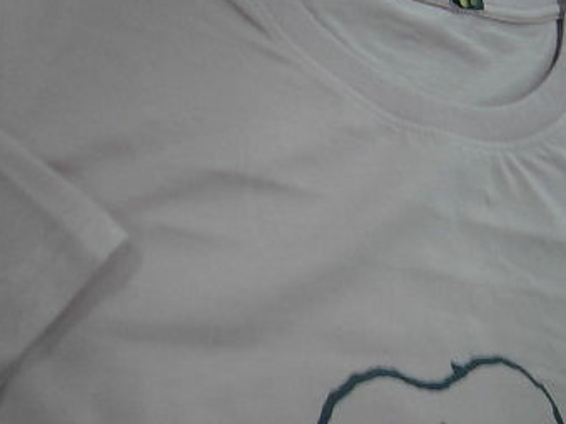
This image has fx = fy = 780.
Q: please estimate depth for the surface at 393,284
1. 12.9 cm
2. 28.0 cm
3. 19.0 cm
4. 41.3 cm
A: 2. 28.0 cm
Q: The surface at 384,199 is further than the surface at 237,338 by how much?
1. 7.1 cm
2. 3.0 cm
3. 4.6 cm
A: 3. 4.6 cm
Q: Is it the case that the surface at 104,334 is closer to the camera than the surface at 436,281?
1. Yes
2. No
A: 1. Yes
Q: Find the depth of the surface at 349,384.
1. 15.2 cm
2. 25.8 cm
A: 2. 25.8 cm
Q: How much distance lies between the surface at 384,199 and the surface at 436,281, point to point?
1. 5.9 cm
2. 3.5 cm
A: 2. 3.5 cm
